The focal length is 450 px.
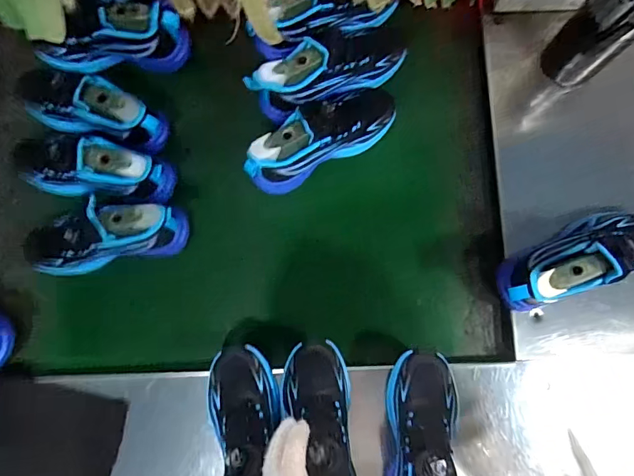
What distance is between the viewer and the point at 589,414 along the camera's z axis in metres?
0.627

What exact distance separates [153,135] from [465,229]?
1.616ft

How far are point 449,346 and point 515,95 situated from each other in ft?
1.331

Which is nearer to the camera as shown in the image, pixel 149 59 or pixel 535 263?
pixel 535 263

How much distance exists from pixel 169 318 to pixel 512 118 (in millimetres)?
638

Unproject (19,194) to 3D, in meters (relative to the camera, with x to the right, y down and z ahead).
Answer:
(-0.462, -0.068, 0.697)

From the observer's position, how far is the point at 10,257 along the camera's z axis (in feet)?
2.238

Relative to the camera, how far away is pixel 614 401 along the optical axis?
631 millimetres

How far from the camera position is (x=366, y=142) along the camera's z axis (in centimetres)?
67.4

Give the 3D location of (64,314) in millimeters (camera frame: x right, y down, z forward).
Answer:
(-373, 112, 663)

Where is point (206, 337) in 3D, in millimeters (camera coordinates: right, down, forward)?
(-184, 165, 746)

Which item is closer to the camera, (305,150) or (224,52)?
(305,150)

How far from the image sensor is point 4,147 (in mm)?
698

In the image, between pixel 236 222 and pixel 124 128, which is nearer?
pixel 124 128

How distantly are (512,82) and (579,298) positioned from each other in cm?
34.2

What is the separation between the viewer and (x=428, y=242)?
707mm

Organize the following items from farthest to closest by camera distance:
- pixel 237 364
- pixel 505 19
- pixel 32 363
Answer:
pixel 505 19, pixel 32 363, pixel 237 364

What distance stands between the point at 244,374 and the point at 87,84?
0.429m

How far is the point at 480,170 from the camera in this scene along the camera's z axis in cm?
70.7

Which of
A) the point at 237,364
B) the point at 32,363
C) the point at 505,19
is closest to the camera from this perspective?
the point at 237,364

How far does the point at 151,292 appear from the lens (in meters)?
0.726

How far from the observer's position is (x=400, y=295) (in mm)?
679

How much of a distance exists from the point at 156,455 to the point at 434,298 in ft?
1.474
